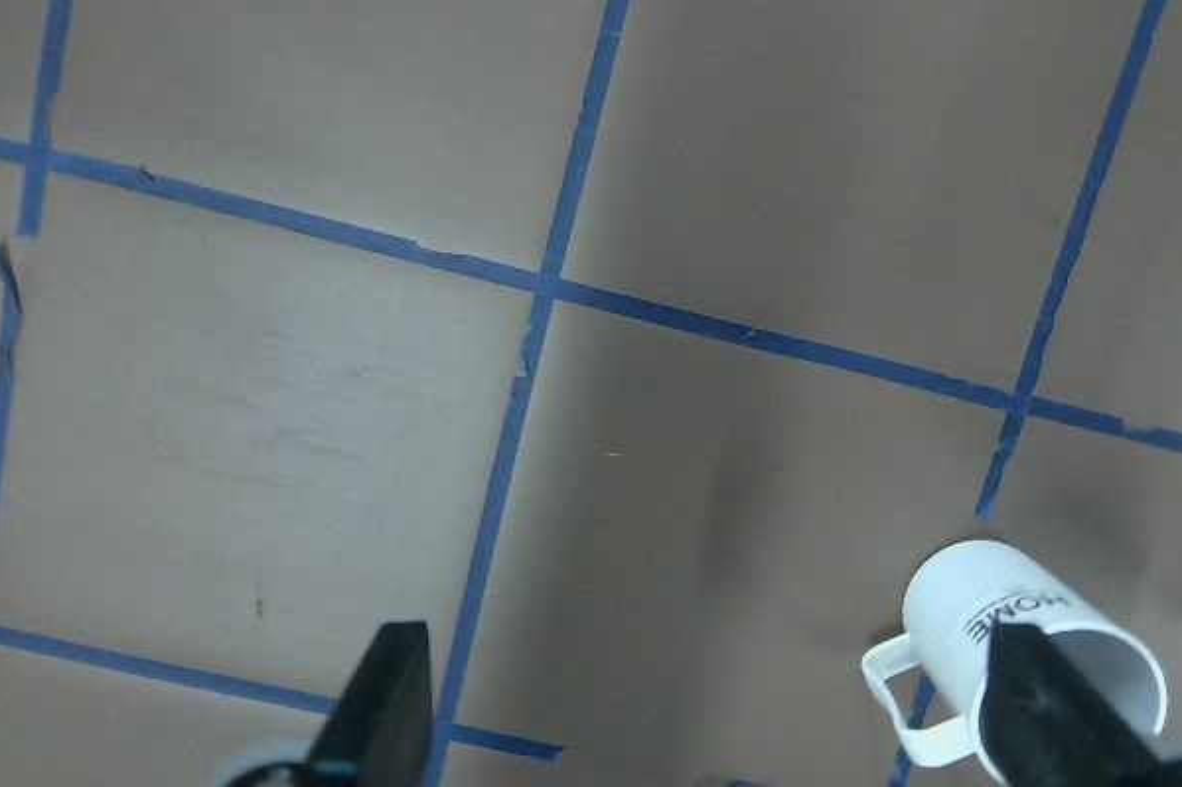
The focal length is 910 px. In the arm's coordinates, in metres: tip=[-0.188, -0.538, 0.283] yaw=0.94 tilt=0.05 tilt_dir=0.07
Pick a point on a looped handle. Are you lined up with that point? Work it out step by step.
Looped handle: at (938, 746)
Spot straight below the gripper: (636, 347)
Offset right in the picture ≈ 0.125 m
Offset up in the picture ≈ -0.160 m
Picture right, in the arm's axes = (cos(yaw), sin(yaw)) = (cos(0.94), sin(0.94)) = (0.590, 0.808)
Picture up, in the arm's axes = (-sin(yaw), cos(yaw)) = (-0.808, 0.590)
Move = offset right · picture right + offset up · picture up = 0.125 · (0.590, 0.808) + (-0.160) · (-0.808, 0.590) = (0.203, 0.007) m
Goal = tip + move = (-0.188, -0.538) + (0.203, 0.007) = (0.015, -0.531) m
Length of the move = √(0.203² + 0.007²) = 0.203 m
Lined up (within 0.02 m)? 0.203 ≥ 0.02, so no
